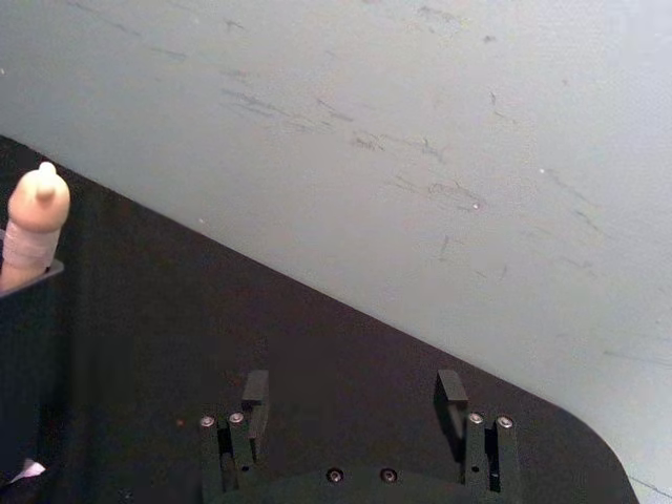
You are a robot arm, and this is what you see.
The distance of the surface at 633,403 from the surface at 443,104 is about 34.9 centimetres.
The distance of the surface at 316,295 from the surface at 96,141 is about 31.0 centimetres.
The distance of the surface at 326,291 from the surface at 43,225 is about 33.2 centimetres.
The depth of the surface at 96,141 is 47.1 centimetres.
The estimated depth of the surface at 633,403 from the camera is 40.7 centimetres.
Comparing the surface at 326,291 with the surface at 443,104, the nearer to the camera is the surface at 443,104.
